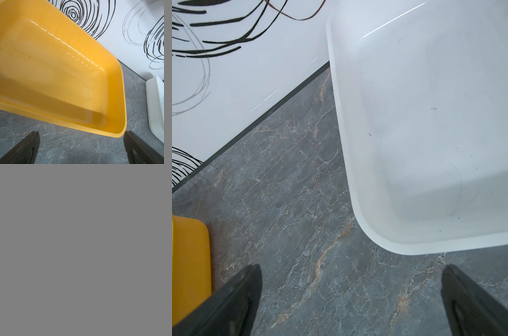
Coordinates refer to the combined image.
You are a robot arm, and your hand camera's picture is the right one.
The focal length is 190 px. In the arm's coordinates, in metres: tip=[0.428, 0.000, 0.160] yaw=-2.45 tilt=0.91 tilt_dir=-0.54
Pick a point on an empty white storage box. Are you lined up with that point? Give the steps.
Empty white storage box: pixel (466, 116)
Spot straight below the gripper: (400, 258)
Offset right in the picture ≈ 0.097 m
Offset up in the picture ≈ 0.156 m
Picture right, in the arm's axes = (cos(yaw), sin(yaw)) = (cos(-2.45), sin(-2.45)) = (-0.770, -0.638)
Picture up, in the arm's axes = (-sin(yaw), cos(yaw)) = (0.638, -0.770)
Move = offset right · picture right + offset up · picture up = 0.097 · (-0.770, -0.638) + 0.156 · (0.638, -0.770) = (0.025, -0.182) m
Goal = tip + move = (0.428, 0.000) + (0.025, -0.182) = (0.453, -0.182) m
Distance to move = √(0.025² + (-0.182)²) = 0.184 m
Lined up (within 0.02 m)? 0.184 ≥ 0.02, so no
